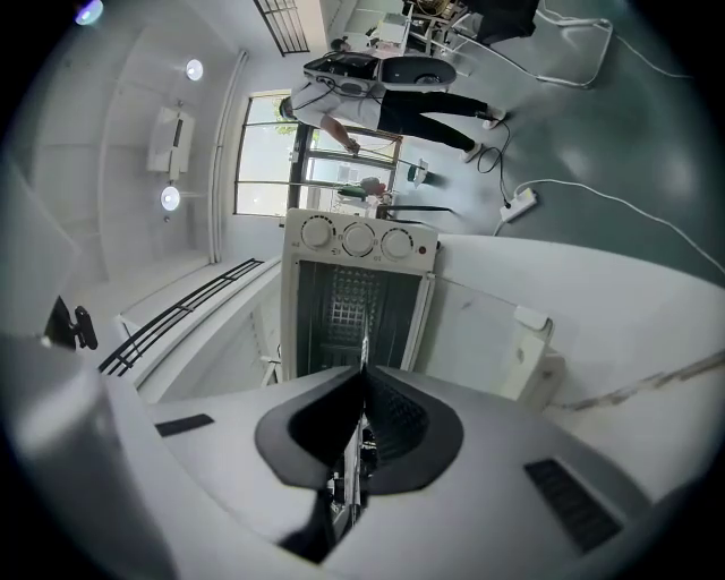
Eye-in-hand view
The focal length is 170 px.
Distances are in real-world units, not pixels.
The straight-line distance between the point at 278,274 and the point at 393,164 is 3.88 m.
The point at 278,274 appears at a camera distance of 3.46 m.
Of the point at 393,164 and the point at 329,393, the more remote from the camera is the point at 393,164.
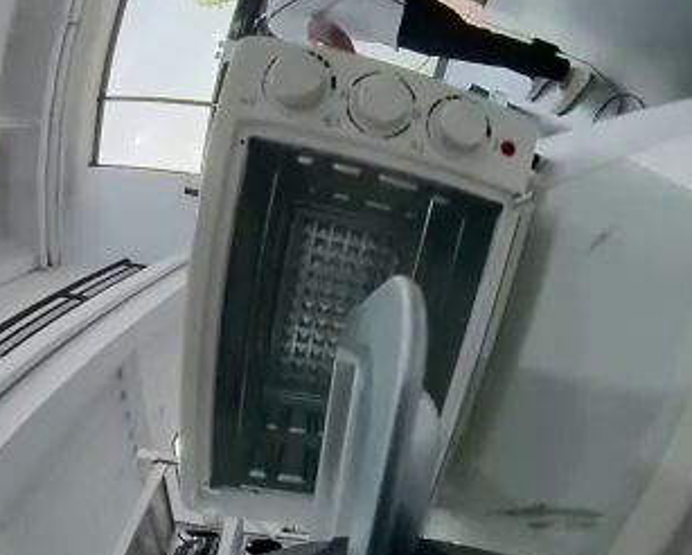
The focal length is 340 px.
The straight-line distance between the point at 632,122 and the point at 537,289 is 0.14 m.
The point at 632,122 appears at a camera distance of 0.19 m.
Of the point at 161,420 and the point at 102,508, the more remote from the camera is the point at 161,420.
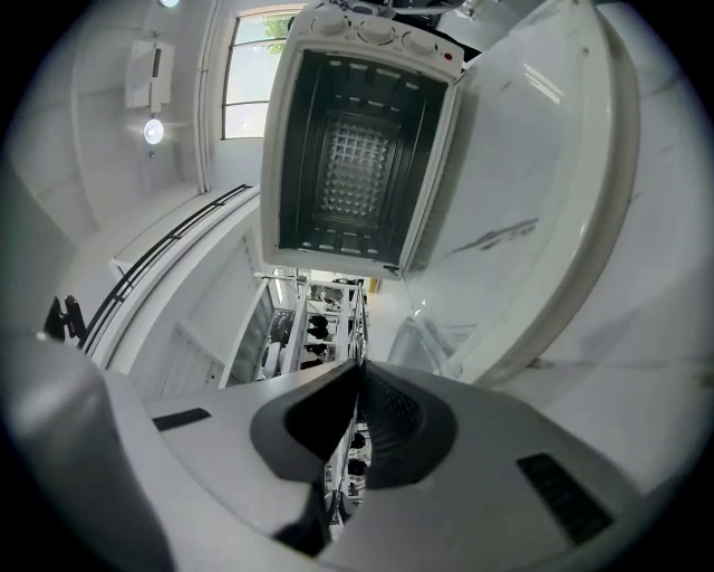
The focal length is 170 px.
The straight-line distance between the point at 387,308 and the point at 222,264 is 2.99 m.
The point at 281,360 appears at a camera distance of 1.21 m.
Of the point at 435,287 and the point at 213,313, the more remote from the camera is the point at 213,313.
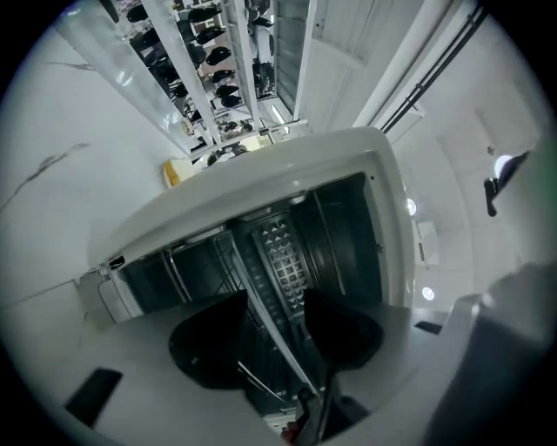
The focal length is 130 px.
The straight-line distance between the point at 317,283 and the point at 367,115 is 2.12 m.
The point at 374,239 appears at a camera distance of 0.09 m.
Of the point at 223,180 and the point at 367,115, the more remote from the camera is the point at 367,115.
